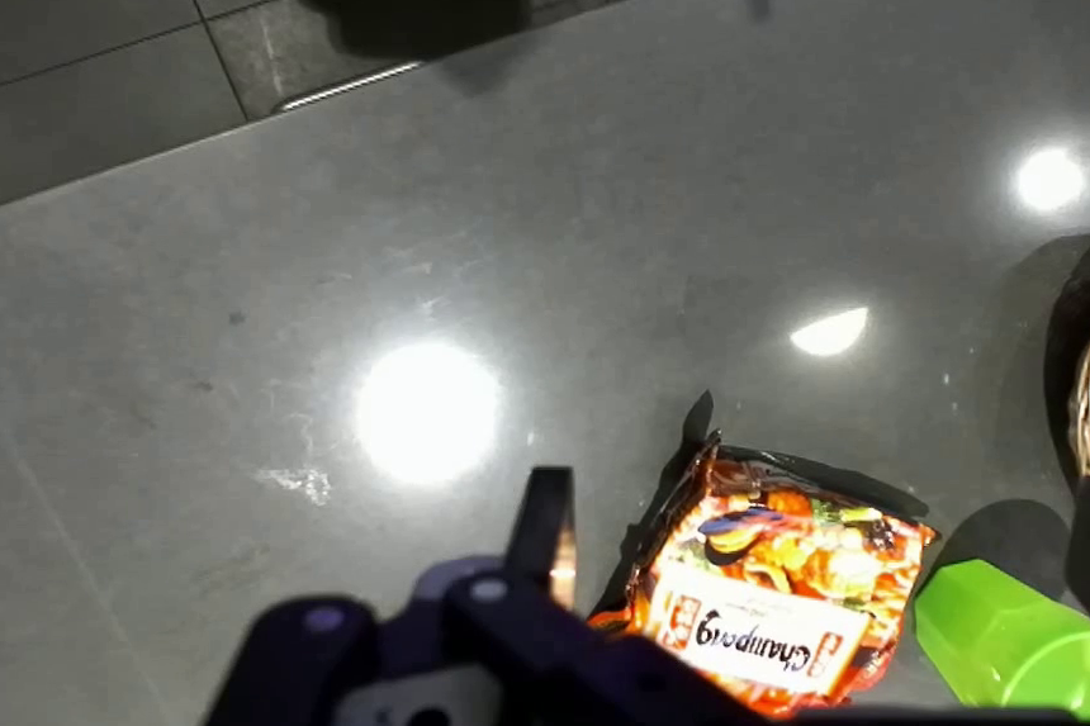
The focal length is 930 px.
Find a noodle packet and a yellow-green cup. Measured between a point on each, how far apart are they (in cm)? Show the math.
Noodle packet: pixel (776, 568), depth ~ 49.3 cm
Yellow-green cup: pixel (1018, 650), depth ~ 46.3 cm
Gap in the image plane ~ 12.2 cm
Depth gap = 49.3 - 46.3 = 3.0 cm
Total distance = sqrt(gap in the image plane**2 + depth gap**2) = sqrt(12.2**2 + 3.0**2) = 12.6 cm
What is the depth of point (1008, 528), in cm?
56.3
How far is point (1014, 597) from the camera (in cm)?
50.5
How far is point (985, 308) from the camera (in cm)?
52.1
